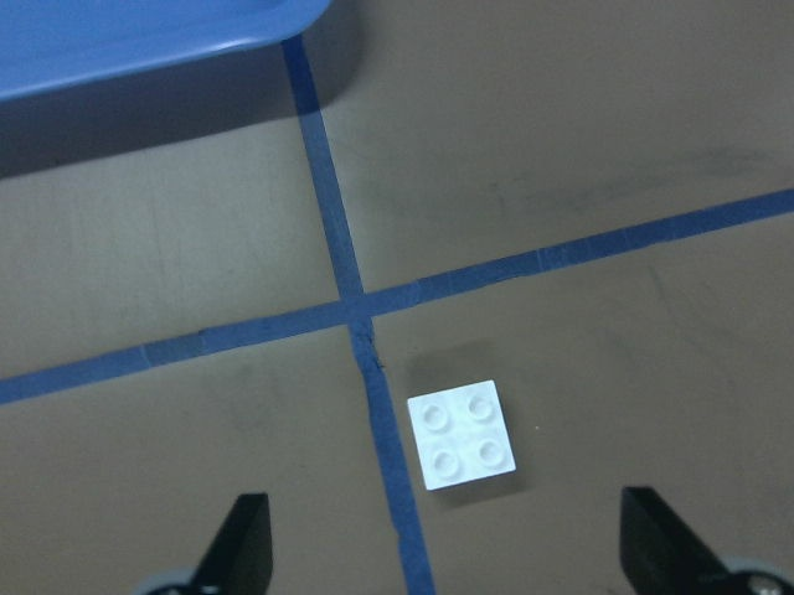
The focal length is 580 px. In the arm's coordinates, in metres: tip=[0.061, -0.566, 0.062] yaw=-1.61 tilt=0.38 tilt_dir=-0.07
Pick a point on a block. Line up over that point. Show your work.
Block: pixel (462, 439)
Spot straight below the gripper: (430, 492)
Error right in the picture ≈ 0.010 m
Error up in the picture ≈ 0.018 m
Picture right, in the arm's axes = (cos(yaw), sin(yaw)) = (cos(-1.61), sin(-1.61)) = (-0.039, -0.999)
Picture up, in the arm's axes = (-sin(yaw), cos(yaw)) = (0.999, -0.039)
Move = error right × picture right + error up × picture up = 0.010 × (-0.039, -0.999) + 0.018 × (0.999, -0.039) = (0.018, -0.011) m
Target = tip + move = (0.061, -0.566) + (0.018, -0.011) = (0.079, -0.577) m
Distance to move = √(0.018² + (-0.011)²) = 0.021 m
Lined up to begin with (within 0.02 m)? 0.021 ≥ 0.02, so no
